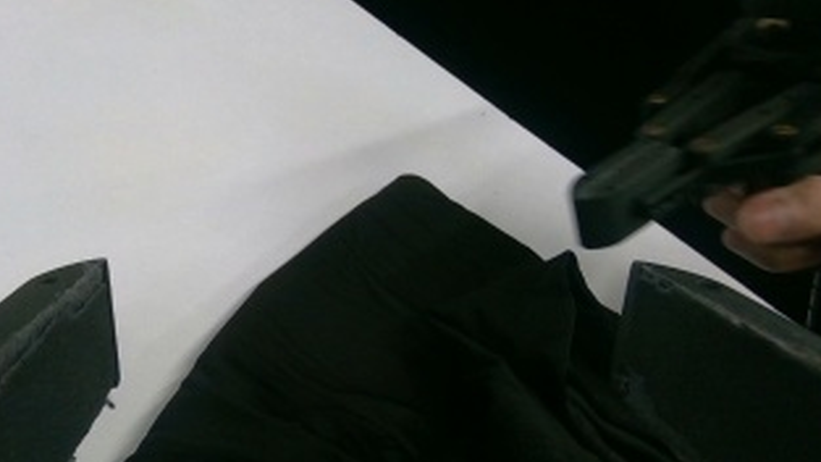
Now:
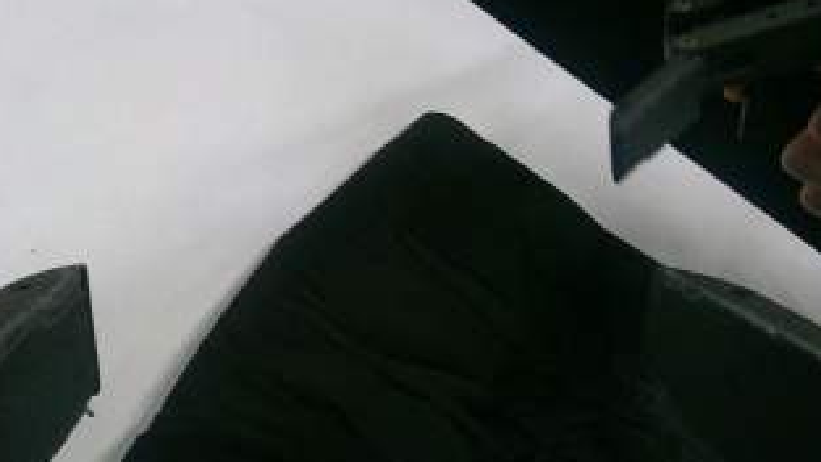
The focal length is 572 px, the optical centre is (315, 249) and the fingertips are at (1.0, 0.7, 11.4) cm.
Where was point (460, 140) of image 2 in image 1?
[429, 201]
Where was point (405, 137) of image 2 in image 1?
[381, 196]
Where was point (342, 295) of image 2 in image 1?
[312, 335]
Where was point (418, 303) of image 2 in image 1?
[382, 345]
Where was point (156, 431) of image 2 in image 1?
[144, 453]
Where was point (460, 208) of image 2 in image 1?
[428, 262]
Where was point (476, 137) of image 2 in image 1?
[445, 199]
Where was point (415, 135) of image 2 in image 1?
[390, 194]
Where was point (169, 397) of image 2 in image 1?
[154, 425]
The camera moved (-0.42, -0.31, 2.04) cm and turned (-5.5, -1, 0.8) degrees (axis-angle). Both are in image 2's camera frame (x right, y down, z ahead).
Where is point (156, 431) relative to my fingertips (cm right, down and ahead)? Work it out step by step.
In image 1: (144, 453)
Lens distortion: small
With the camera's turn undone = (144, 453) rotated by (5.5, 1, -0.8) degrees = (162, 394)
Disparity in y = 394 - 431 = -37 px
Pixels from centre = 394 - 249 = 145 px
Depth = (focal length * move down - pixels from centre * move ahead) / disparity = (572 * (-0.31) - 145 * 2.04) / (-37) = (-177.32 - 295.8) / (-37) = -473.12 / (-37) = 12.8 cm
Right of the camera = (x - centre x) * depth / focal length = (156 - 315) * 12.8 / 572 = -3.6 cm
Down from the camera = (y - centre y) * depth / focal length = (431 - 249) * 12.8 / 572 = 4.1 cm
Offset = (right, down, depth) - fingertips = (-3.6, 4.1, 12.8) - (1.0, 0.7, 11.4) = (-4.6, 3.4, 1.4) cm
Between the fingers? no
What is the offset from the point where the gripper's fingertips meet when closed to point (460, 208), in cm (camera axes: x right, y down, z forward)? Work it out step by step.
In image 1: (428, 262)
Lens distortion: small
With the camera's turn undone = (428, 262) rotated by (5.5, 1, -0.8) degrees = (439, 205)
Disparity in x = 439 - 460 = -21 px
Pixels from centre = 439 - 315 = 124 px
Depth = (focal length * move right - pixels from centre * move ahead) / disparity = (572 * (-0.42) - 124 * 2.04) / (-21) = (-240.24 - 252.96) / (-21) = -493.2 / (-21) = 23.5 cm
Right of the camera = (x - centre x) * depth / focal length = (460 - 315) * 23.5 / 572 = 6.0 cm
Down from the camera = (y - centre y) * depth / focal length = (208 - 249) * 23.5 / 572 = -1.7 cm
Offset = (right, down, depth) - fingertips = (6.0, -1.7, 23.5) - (1.0, 0.7, 11.4) = (5.0, -2.4, 12.1) cm
Between the fingers? no
